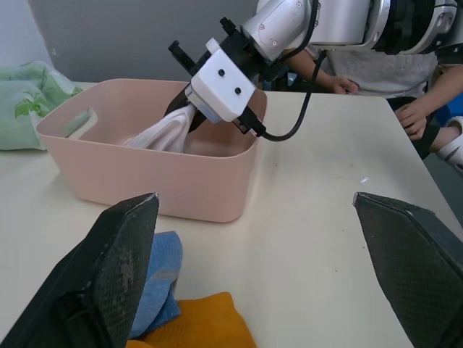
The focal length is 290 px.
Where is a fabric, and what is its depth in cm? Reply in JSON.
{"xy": [158, 307], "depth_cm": 21.7}
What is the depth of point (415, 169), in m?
0.383
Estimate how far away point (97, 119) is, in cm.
39.3
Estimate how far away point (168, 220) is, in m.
0.321
